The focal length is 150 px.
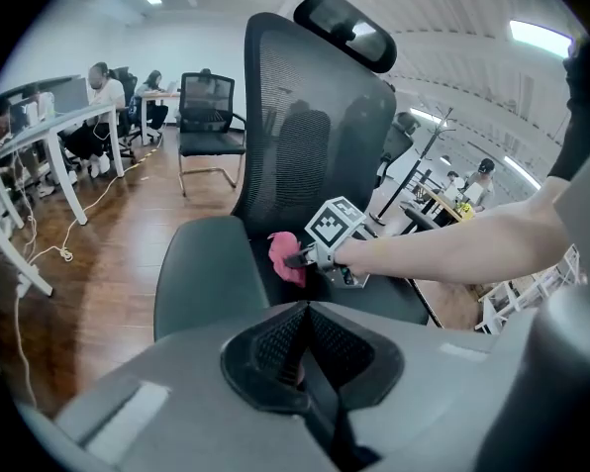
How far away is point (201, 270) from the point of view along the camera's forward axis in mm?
107

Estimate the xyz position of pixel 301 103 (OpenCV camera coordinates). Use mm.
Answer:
(10, -281, 253)

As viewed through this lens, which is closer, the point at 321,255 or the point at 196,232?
the point at 196,232

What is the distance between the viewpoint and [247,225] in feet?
1.134

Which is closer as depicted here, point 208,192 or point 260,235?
point 260,235

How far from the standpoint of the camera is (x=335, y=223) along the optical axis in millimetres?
234

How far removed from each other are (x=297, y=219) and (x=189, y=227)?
0.989ft

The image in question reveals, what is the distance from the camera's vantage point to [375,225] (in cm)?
175.4

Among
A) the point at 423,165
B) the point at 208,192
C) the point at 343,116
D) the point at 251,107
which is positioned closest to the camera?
the point at 251,107

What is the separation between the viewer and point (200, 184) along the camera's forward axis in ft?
3.974

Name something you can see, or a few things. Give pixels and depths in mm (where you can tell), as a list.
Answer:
- cloth (282, 257): 352 mm
- seat (388, 297): 356 mm
- mesh backrest (318, 120)
- headrest (344, 27)

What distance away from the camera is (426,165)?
3497 millimetres

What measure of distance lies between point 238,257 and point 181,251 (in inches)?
1.91

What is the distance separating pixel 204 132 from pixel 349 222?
1473mm

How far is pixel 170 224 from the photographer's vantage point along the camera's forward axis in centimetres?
84.4

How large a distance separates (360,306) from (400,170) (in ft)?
14.719

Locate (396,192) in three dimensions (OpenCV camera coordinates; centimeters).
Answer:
(128.6, -55.4, 162.6)

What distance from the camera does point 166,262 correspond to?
0.099 m
